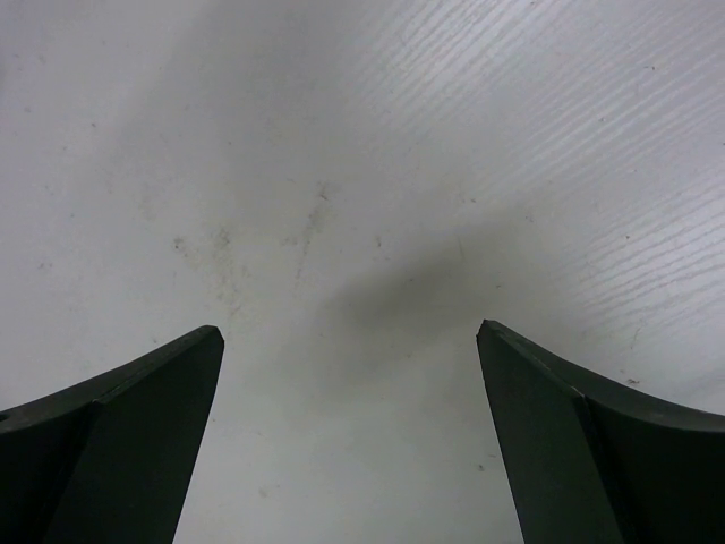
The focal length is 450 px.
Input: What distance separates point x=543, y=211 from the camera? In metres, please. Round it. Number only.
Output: 0.19
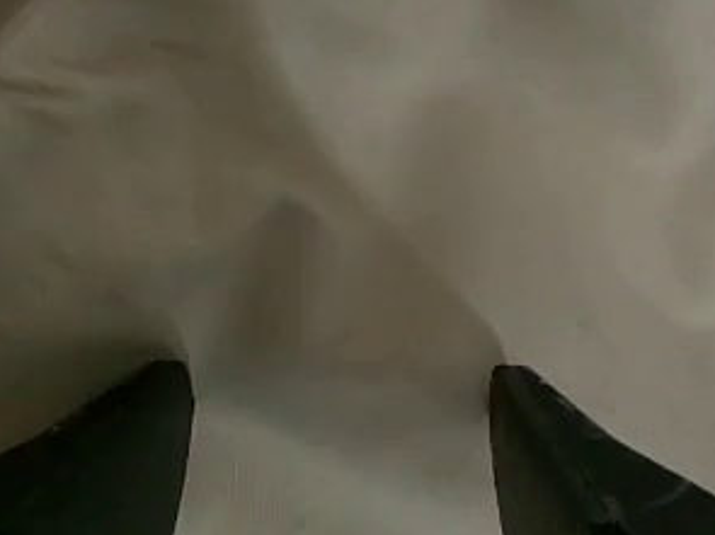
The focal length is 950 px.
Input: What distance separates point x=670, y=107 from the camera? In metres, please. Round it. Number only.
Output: 0.17
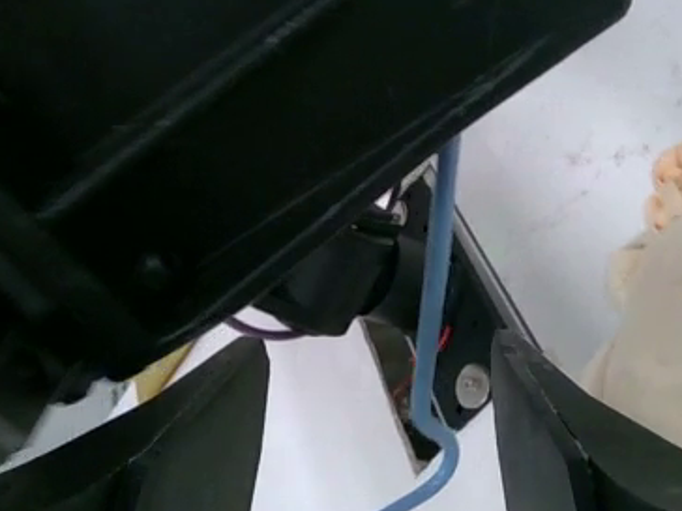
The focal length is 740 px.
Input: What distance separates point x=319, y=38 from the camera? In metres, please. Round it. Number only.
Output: 0.09
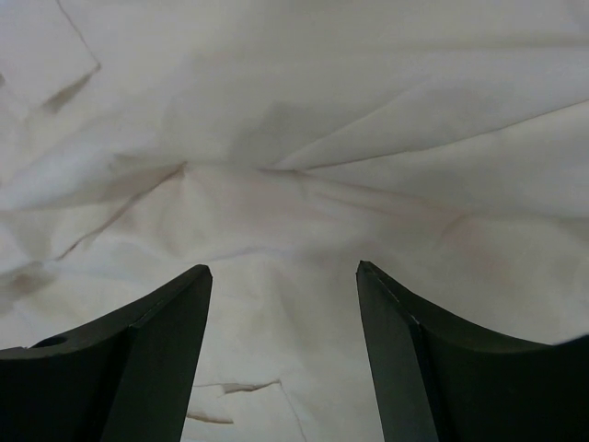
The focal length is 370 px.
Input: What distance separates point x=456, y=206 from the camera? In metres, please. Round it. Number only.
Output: 0.19
